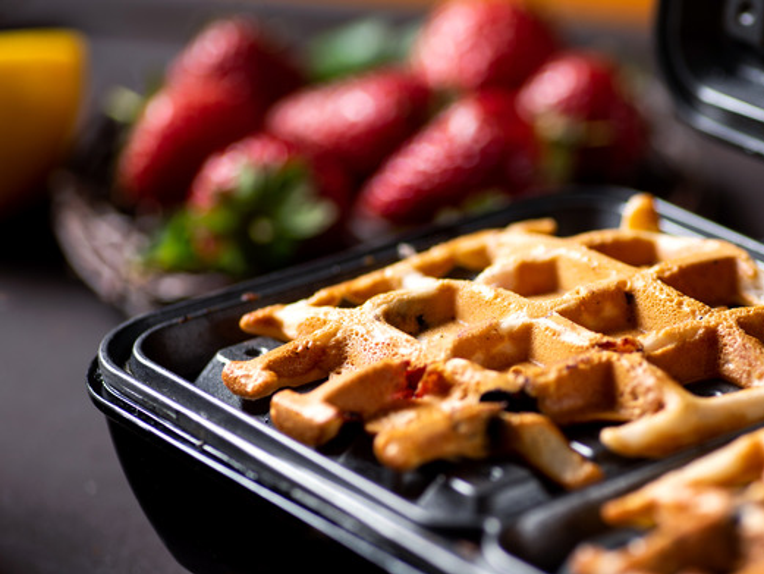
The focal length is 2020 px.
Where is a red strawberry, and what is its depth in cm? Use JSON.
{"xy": [455, 162], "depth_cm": 51.3}
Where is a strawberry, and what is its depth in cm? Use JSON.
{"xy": [254, 210], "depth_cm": 49.8}
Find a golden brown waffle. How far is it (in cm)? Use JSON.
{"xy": [544, 347], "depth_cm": 36.7}
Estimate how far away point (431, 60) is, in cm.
57.0
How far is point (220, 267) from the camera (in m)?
0.494
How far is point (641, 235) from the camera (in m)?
0.401
